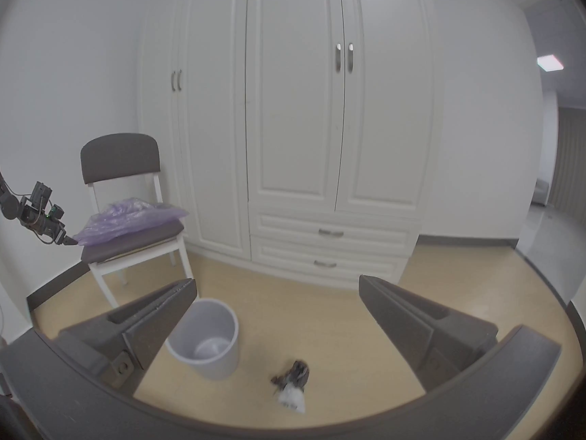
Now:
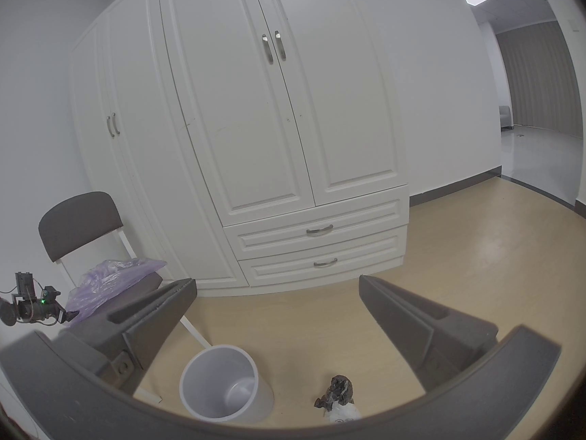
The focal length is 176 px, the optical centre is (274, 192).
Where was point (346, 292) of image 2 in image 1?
[333, 297]
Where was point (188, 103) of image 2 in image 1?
[252, 84]
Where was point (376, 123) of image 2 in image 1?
[413, 157]
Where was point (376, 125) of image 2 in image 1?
[412, 159]
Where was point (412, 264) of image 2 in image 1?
hidden
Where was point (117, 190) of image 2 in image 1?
[163, 139]
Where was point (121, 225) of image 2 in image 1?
[158, 170]
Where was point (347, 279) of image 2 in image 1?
[338, 285]
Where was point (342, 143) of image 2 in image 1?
[377, 164]
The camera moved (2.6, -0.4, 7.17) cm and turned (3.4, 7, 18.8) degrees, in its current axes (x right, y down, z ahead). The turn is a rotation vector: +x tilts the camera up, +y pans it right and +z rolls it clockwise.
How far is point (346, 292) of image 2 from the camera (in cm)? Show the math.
Match in image 1: (333, 297)
Lens distortion: too large to triangulate
Estimated depth ≈ 73.1 cm
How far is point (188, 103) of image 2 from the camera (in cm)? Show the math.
Match in image 1: (252, 84)
Lens distortion: too large to triangulate
Estimated depth ≈ 58.5 cm
